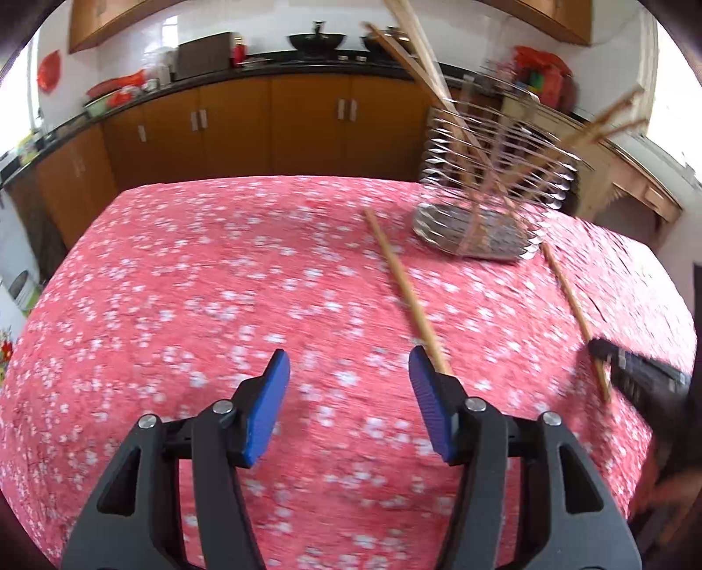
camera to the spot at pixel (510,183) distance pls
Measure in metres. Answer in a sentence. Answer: The distance from the camera to the spot at pixel (510,183) is 0.186 metres.
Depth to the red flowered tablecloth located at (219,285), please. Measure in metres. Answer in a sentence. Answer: Along the camera's viewing axis, the red flowered tablecloth located at (219,285) is 0.190 metres out.
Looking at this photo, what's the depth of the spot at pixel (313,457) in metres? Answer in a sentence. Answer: The spot at pixel (313,457) sits 0.117 metres from the camera.
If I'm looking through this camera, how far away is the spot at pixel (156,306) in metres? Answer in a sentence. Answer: The spot at pixel (156,306) is at a depth of 0.170 metres.
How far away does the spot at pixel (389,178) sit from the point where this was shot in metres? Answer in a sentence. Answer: The spot at pixel (389,178) appears at a camera distance of 1.322 metres.
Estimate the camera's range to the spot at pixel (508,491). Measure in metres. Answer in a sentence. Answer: The estimated depth of the spot at pixel (508,491) from the camera is 0.100 metres.
